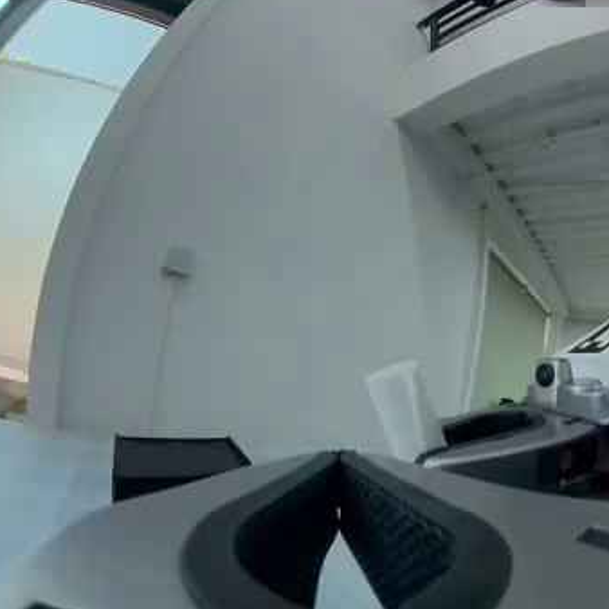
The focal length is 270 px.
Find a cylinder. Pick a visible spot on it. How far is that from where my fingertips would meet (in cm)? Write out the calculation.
Where the fingertips would meet: at (347, 446), depth ≈ 11.0 cm
Cylinder: at (399, 406), depth ≈ 14.1 cm
Ahead = object depth − fingertip depth = 14.1 − 11.0 = 3.1 cm
Right of the fingertips ≈ 3.0 cm
Down from the fingertips ≈ -0.7 cm
Total distance = √(ahead² + right² + down²) = √(3.1² + 3.0² + (-0.7)²) = 4.4 cm
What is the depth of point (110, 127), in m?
0.594
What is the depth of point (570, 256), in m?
2.600
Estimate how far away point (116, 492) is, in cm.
32.2
